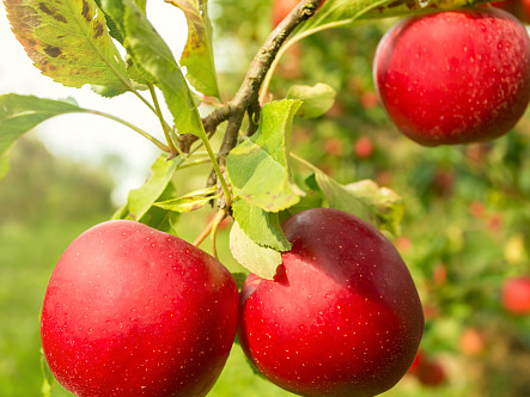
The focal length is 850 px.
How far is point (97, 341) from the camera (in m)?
0.311
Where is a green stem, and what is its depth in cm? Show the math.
Position in the image: (133, 127)
Endpoints: (85, 109), (171, 150)
Size in pixels = √((171 - 85)² + (150 - 109)²) = 95 px
True size ≈ 3.9 cm
Depth = focal length × true size / size in pixels = 850 × 3.9 / 95 = 34.9 cm
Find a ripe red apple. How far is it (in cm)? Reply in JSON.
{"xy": [138, 321], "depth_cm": 31.0}
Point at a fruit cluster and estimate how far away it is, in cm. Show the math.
Position in the image: (195, 312)
Endpoints: (41, 327), (421, 309)
Size in pixels = √((421 - 41)² + (327 - 309)²) = 380 px
True size ≈ 14.5 cm
Depth = focal length × true size / size in pixels = 850 × 14.5 / 380 = 32.4 cm
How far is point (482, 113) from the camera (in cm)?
37.0
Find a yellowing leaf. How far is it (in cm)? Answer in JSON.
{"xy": [58, 5], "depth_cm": 30.2}
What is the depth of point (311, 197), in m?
0.378
